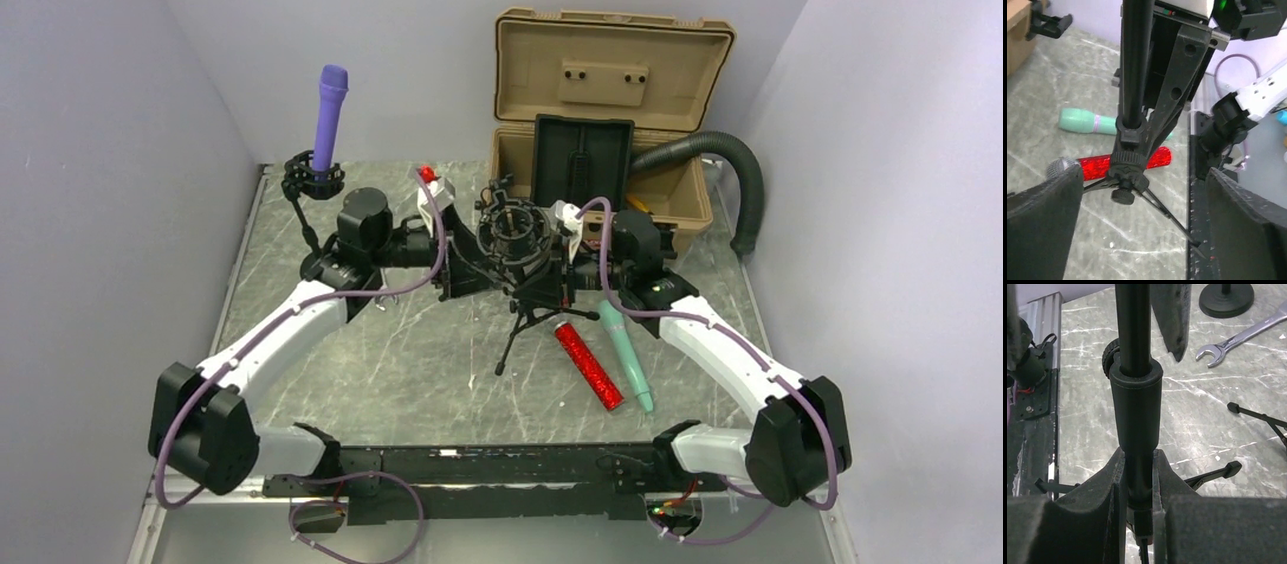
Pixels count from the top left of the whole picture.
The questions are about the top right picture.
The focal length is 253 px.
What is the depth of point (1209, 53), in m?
0.19
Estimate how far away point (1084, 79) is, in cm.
57.1
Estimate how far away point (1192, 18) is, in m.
0.17
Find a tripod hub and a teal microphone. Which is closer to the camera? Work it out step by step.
Tripod hub: at (1124, 168), depth: about 14.9 cm
Teal microphone: at (1084, 121), depth: about 46.1 cm
Compare the depths: 14.9 < 46.1
Answer: tripod hub
